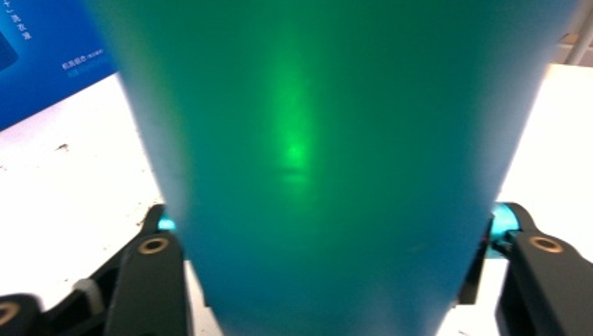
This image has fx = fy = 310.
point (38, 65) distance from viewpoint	11 inches
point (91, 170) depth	9 inches
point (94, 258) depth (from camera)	7 inches
